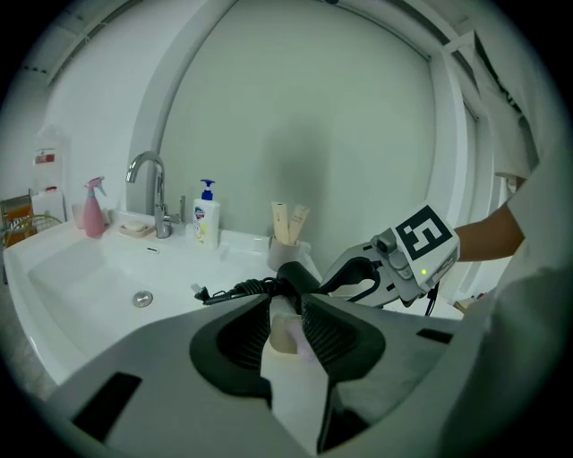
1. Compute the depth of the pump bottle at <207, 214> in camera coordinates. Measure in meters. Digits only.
0.344
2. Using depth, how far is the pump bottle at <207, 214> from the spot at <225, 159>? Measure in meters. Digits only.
0.301
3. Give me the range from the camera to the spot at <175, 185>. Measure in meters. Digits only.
0.508
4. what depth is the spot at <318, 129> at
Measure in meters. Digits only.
0.503
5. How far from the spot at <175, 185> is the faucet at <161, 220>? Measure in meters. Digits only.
0.263
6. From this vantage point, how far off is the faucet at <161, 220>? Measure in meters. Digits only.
0.344
